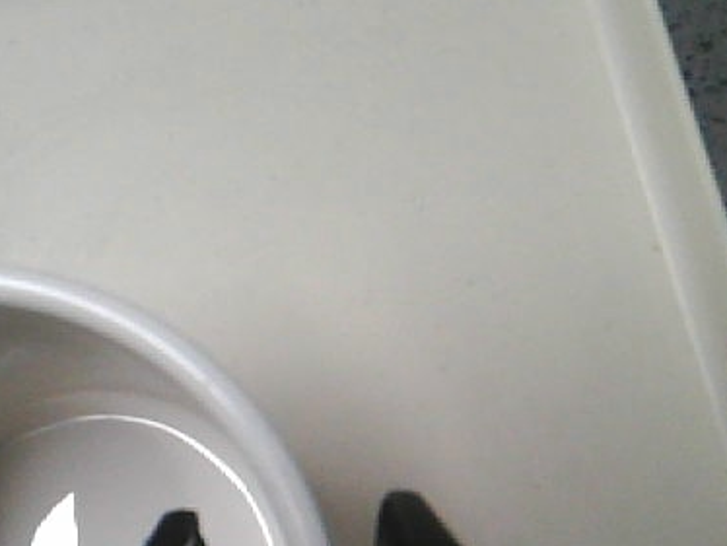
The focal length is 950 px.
How far into the scene is the spot at (352, 428), counting from the camera, in centimetres? Answer in a sentence.
The distance from the camera to the spot at (352, 428) comes out to 20 cm.
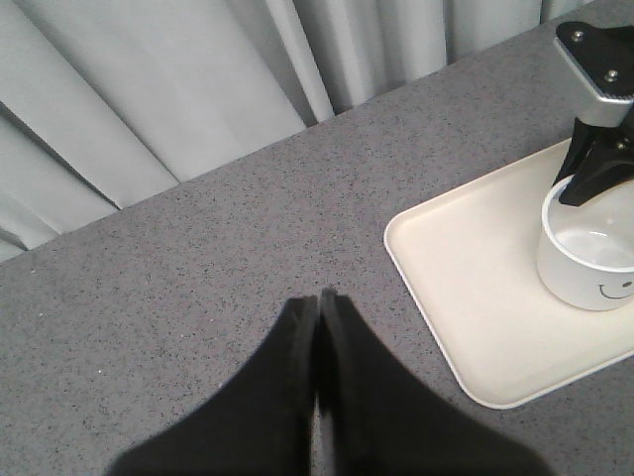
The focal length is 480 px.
How far into the scene is the spot at (256, 447), counting from the camera, in centimetres? Answer in a sentence.
The distance from the camera to the spot at (256, 447) comes out to 6 cm.
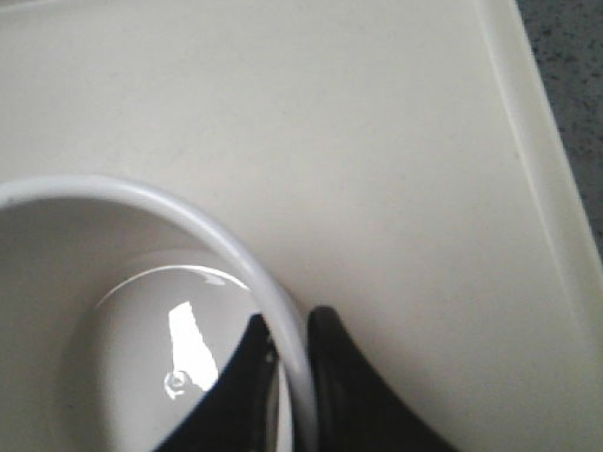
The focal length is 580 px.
How far into the scene is the spot at (273, 207), counting from the camera, in centimetres? Answer in a sentence.
The distance from the camera to the spot at (273, 207) comes out to 20 cm.
